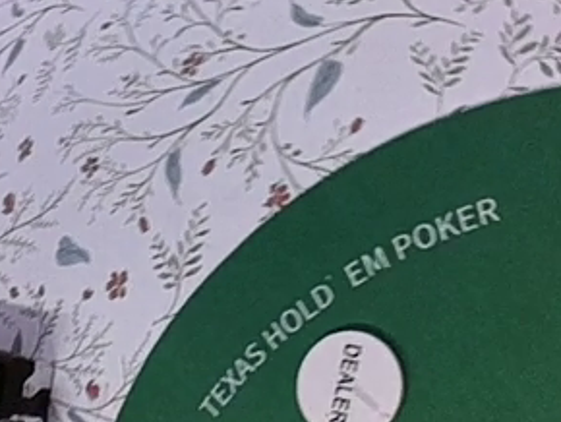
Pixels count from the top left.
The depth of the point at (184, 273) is 33.5 centimeters.
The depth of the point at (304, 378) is 28.4 centimeters.
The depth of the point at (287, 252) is 30.7 centimeters.
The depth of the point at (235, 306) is 31.3 centimeters.
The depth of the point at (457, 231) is 26.8 centimeters.
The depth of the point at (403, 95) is 29.9 centimeters.
